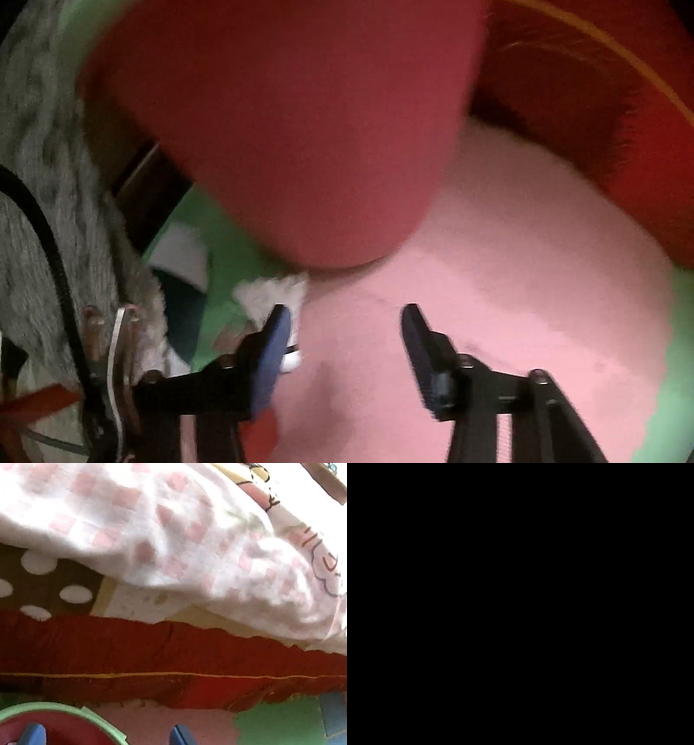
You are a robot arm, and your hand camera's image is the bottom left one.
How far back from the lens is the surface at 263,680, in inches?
About 23.4 inches
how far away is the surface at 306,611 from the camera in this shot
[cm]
About 31.5 centimeters
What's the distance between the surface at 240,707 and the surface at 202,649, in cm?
About 41.0 centimeters
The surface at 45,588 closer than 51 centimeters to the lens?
Yes
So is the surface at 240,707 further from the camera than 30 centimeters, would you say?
Yes
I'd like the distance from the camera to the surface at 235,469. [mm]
About 282 millimeters
